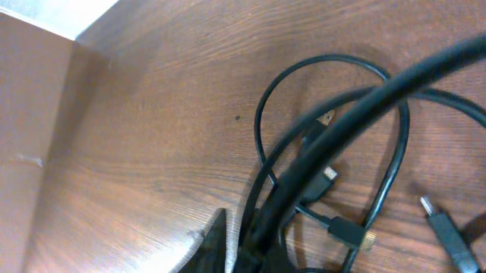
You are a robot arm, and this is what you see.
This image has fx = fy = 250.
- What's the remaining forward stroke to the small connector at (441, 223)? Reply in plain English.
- 29 mm or so.
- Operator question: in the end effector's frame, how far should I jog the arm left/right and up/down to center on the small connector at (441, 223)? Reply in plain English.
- It's 108 mm right and 27 mm down in the gripper's frame.
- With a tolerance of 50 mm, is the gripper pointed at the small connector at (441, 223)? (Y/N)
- N
